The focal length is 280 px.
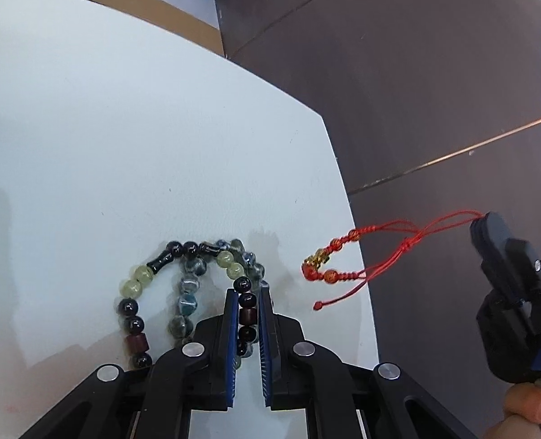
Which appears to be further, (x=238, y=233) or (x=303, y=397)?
(x=238, y=233)

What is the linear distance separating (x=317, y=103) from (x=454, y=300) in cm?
63.2

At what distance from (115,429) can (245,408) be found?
3.21 inches

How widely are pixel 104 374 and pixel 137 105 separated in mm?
116

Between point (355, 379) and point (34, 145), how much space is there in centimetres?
13.3

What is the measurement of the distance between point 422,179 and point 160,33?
0.593m

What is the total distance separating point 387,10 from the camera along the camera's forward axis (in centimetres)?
61.0

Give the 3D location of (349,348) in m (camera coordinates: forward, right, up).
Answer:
(0.198, 0.065, -0.101)

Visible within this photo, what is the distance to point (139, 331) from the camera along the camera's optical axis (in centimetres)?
8.4

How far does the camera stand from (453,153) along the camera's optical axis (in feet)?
1.697

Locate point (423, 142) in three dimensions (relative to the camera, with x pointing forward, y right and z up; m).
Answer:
(0.562, 0.363, 0.182)

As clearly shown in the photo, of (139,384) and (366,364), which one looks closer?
(139,384)

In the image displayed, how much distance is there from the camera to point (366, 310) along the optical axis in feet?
0.801

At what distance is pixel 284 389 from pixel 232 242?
8.3cm

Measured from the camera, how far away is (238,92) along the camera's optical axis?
18.7 cm

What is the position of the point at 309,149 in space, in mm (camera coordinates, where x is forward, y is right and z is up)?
(245, 36, 63)

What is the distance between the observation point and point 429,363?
0.493 m

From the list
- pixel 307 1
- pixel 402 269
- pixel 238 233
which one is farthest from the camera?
pixel 307 1

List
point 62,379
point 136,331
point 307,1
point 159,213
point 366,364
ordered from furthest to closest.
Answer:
1. point 307,1
2. point 366,364
3. point 159,213
4. point 136,331
5. point 62,379

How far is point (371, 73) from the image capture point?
651mm

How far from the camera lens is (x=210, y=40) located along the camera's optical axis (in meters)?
1.020

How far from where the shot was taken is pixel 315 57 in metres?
0.766

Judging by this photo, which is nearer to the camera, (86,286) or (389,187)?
(86,286)
